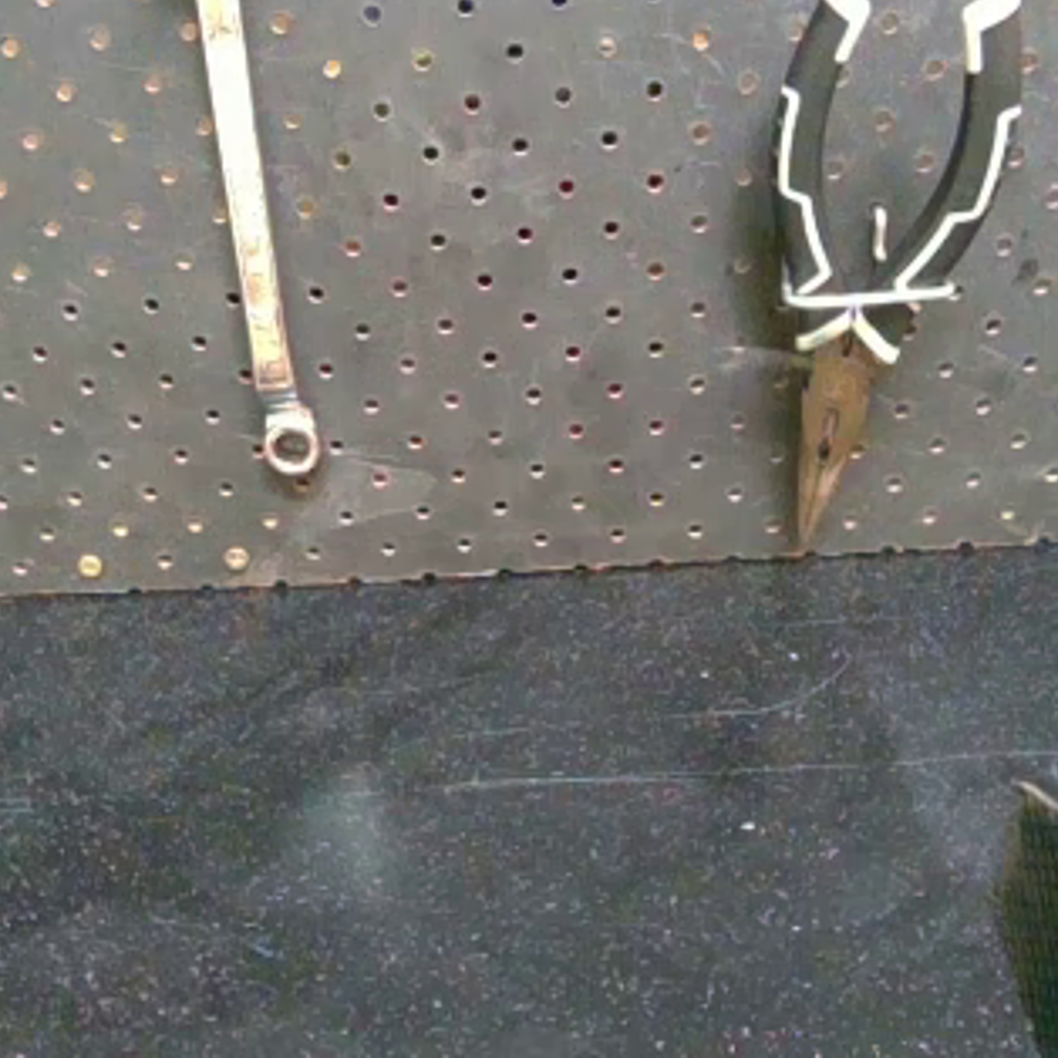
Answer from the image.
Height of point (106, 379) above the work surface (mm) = 82
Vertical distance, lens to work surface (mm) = 230
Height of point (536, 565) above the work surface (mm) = 0
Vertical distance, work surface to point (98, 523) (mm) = 29
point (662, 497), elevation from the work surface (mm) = 27
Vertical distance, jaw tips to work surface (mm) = 151
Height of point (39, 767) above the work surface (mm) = 0
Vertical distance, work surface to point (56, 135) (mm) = 159
